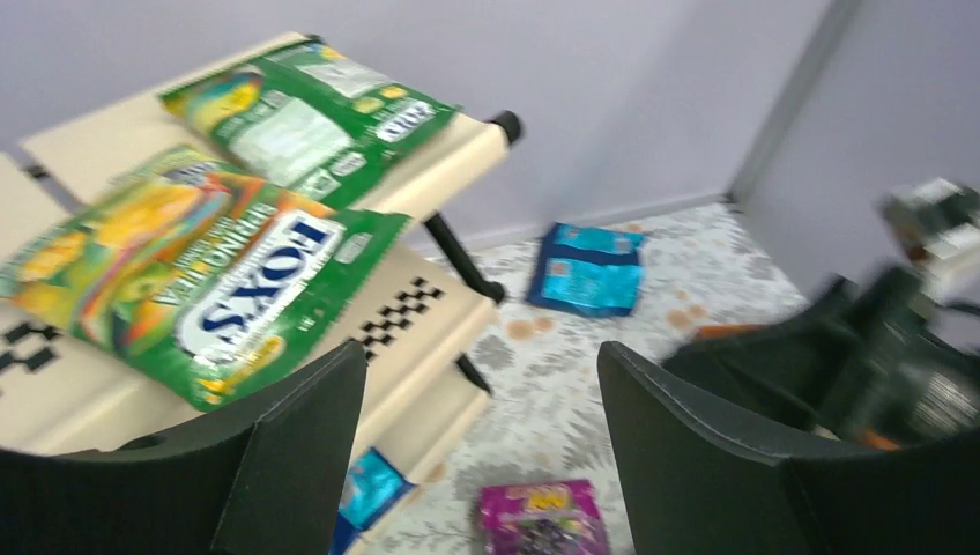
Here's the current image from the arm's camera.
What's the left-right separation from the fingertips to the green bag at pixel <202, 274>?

13.6 cm to the left, approximately.

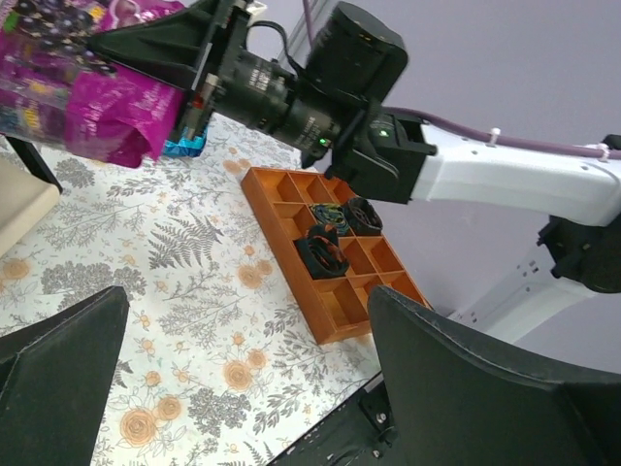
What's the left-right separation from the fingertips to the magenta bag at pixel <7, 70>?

16.0 cm to the left, approximately.

